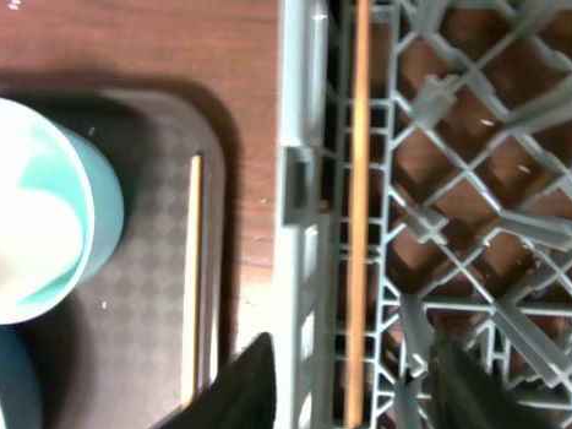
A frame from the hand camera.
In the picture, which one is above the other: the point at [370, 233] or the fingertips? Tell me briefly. The point at [370, 233] appears above the fingertips in the picture.
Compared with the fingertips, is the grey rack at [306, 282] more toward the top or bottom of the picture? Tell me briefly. The grey rack at [306, 282] is nearer the top of the picture than the fingertips.
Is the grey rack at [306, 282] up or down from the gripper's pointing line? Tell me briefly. You'd move down.
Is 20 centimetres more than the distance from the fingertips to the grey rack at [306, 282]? yep
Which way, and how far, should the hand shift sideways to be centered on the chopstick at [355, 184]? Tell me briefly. Around 0.5 centimetres to the right.
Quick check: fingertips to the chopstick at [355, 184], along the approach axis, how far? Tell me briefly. The chopstick at [355, 184] is 13.5 centimetres ahead.
